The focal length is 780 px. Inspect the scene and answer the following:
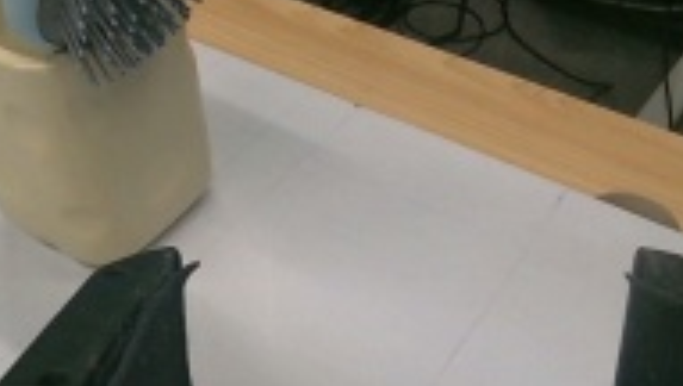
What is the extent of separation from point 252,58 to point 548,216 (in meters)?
0.222

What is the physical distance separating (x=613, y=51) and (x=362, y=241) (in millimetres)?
1467

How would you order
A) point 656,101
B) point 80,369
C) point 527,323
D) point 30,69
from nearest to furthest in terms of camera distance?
point 80,369 → point 30,69 → point 527,323 → point 656,101

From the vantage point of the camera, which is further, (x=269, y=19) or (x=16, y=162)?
(x=269, y=19)

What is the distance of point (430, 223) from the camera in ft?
1.180

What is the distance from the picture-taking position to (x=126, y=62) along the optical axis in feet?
0.893

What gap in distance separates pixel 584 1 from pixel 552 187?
1.563 meters

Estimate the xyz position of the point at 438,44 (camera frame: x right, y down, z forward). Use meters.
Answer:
(0.204, -0.310, 1.694)

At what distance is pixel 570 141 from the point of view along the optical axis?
0.436 meters

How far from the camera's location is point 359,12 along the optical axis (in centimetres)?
176.6

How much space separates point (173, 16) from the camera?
0.862 feet

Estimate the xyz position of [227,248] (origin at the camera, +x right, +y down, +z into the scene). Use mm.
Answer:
(-51, 25, 349)

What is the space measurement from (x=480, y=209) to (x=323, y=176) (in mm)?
78

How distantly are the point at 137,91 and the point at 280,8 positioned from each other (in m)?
0.259

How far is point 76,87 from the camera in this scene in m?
0.275

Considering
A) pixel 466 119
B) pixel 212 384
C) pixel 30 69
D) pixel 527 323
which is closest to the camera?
pixel 30 69

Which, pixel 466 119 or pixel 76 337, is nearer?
pixel 76 337

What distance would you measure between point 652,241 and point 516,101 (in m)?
0.139

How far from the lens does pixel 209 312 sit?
0.322 m

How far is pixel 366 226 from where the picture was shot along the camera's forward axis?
1.177 feet

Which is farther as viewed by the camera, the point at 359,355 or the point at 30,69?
the point at 359,355

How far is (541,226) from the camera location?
0.358 metres

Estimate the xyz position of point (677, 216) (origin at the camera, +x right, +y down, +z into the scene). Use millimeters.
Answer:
(169, 12, 391)
